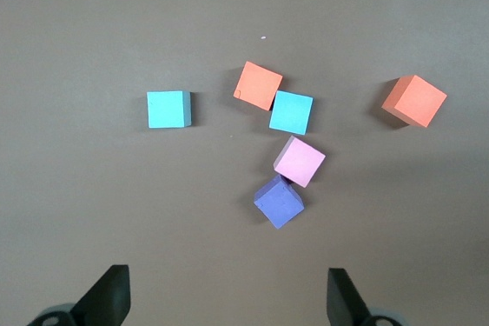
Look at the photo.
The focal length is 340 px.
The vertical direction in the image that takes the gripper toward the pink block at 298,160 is up.
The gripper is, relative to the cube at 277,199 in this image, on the left.
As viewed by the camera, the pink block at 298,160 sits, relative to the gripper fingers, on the right.
